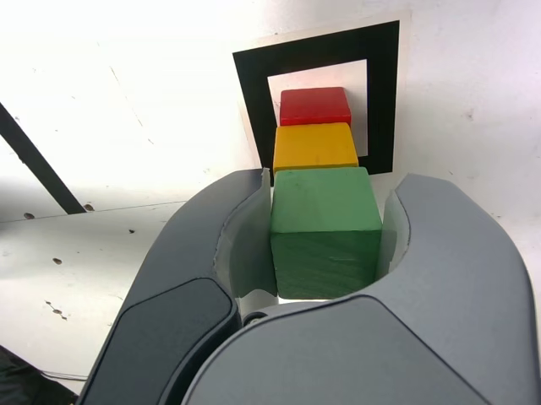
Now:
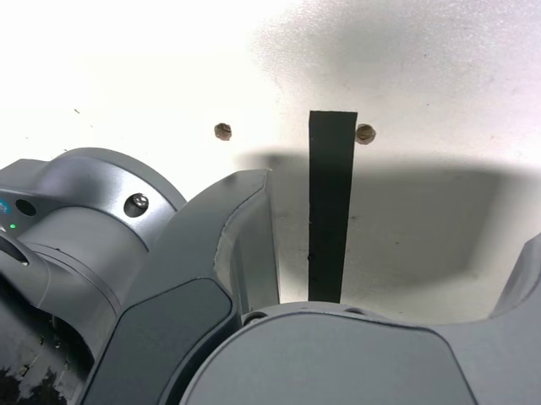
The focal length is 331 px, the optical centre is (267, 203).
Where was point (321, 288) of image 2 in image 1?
[47, 179]
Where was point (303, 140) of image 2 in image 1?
out of view
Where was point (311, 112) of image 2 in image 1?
out of view
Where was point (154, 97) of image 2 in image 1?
out of view
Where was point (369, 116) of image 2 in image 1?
out of view
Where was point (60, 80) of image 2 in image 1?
out of view
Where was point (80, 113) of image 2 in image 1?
out of view
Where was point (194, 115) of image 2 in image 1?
out of view
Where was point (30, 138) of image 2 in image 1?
out of view
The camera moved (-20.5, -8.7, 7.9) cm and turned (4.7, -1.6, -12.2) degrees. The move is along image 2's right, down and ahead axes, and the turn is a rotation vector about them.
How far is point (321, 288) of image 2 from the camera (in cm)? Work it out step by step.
Same point in image 1: (47, 179)
Lens distortion: small
Corrected for the turn = (47, 179) rotated by (-4.7, 1.6, 12.2) degrees = (69, 162)
Shift in x = 69 − 321 = -252 px
Pixels from centre = 69 − 267 = -198 px
Depth = (focal length × move right − pixels from centre × move ahead) ÷ shift = (331 × (-20.5) − (-198) × 7.9) ÷ (-252) = (-6785.5 − (-1564.2)) ÷ (-252) = -5221.3 ÷ (-252) = 20.7 cm
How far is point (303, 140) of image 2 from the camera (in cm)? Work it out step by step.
Same point in image 1: out of view, so can't triangulate
Depth ≈ 15.1 cm
